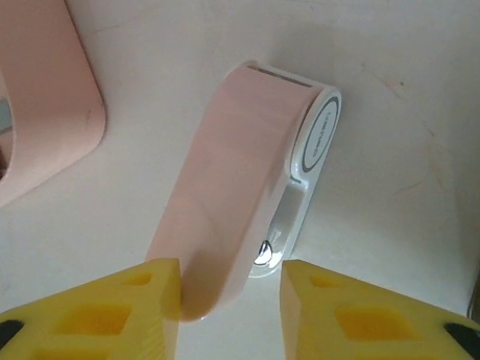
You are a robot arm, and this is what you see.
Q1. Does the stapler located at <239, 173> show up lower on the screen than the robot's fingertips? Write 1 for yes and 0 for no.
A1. 0

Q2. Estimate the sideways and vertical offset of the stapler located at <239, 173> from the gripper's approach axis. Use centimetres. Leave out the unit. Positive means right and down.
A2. (0.2, -2.1)

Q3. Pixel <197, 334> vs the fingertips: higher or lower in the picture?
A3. lower

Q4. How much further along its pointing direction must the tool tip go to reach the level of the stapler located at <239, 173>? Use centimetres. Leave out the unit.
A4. 1.1

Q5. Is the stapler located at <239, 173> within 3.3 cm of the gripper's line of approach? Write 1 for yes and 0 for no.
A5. 1

